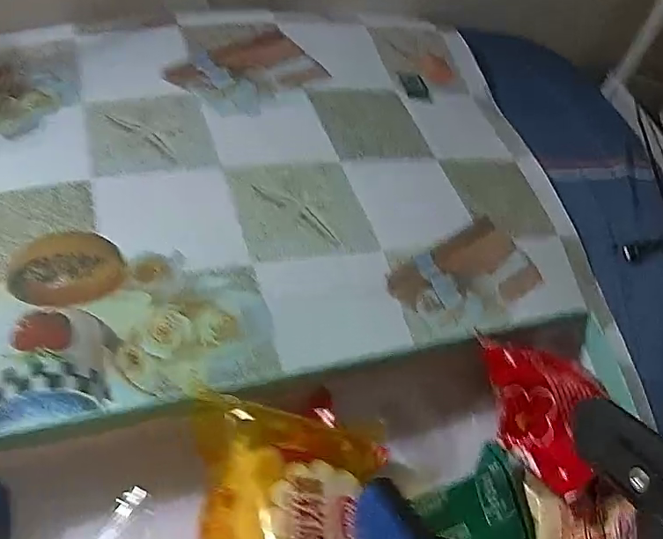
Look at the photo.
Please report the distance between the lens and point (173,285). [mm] 224
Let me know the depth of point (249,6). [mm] 364
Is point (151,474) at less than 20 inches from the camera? yes
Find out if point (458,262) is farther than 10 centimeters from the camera yes
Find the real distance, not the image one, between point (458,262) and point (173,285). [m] 0.146
